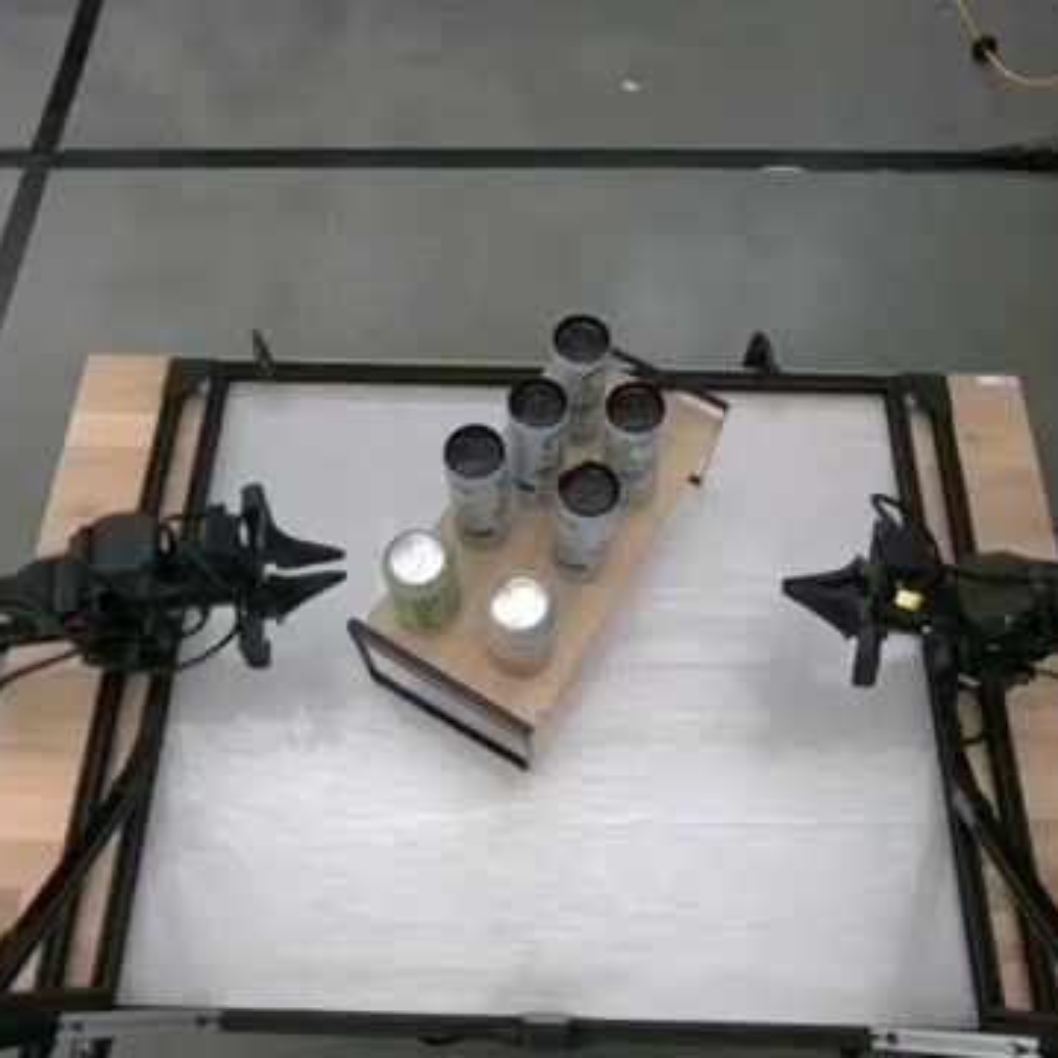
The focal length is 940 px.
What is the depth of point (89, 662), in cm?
95.2
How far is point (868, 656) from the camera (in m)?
0.837
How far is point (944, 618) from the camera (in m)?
0.867
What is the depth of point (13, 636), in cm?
91.7
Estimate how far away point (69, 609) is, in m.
0.856
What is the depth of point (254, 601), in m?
0.874
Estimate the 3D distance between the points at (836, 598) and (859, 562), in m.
0.044
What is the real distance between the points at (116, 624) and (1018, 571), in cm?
83.2
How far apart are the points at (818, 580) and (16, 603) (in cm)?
76.4
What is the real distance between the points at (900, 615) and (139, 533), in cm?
69.6
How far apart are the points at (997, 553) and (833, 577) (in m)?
0.165
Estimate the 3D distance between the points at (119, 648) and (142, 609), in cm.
7.0
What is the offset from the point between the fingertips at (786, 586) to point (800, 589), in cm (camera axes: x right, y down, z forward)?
1.0, 0.2, -1.6
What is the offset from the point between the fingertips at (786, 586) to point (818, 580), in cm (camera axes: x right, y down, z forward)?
2.8, -0.7, -1.4
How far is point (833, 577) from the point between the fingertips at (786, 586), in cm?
4.7
